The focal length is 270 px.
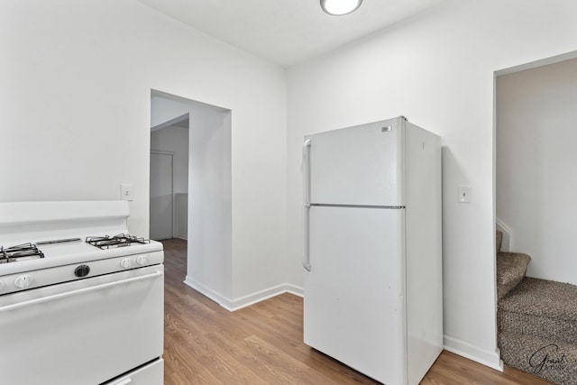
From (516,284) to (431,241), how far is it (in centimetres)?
93

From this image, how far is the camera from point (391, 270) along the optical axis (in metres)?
1.55

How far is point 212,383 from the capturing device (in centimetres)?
165

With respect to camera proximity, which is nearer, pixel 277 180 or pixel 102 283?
pixel 102 283

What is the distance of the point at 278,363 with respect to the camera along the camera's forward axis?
184 centimetres

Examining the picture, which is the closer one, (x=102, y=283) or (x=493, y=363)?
(x=102, y=283)

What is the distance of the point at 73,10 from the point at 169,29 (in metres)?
0.65

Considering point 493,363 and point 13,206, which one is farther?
point 493,363

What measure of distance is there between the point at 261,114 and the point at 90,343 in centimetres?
236

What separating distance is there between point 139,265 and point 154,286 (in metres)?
0.15

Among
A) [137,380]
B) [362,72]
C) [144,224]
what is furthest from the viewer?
[362,72]

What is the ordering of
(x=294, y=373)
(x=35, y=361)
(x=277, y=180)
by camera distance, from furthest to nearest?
(x=277, y=180) → (x=294, y=373) → (x=35, y=361)

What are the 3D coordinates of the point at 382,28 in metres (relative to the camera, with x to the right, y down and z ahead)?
(0.82, -1.42, 2.38)

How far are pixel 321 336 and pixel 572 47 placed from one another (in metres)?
2.33

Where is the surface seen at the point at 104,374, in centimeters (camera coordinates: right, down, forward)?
(-88, 87, 131)

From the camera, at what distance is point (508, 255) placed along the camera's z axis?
2.44 meters

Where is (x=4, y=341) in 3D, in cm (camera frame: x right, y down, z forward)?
(-110, 58, 106)

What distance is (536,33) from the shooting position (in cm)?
168

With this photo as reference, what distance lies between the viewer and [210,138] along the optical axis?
303cm

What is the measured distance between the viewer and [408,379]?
5.06ft

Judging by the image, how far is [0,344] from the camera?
3.47ft

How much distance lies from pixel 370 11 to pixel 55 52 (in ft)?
7.25

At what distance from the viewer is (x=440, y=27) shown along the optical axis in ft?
6.75
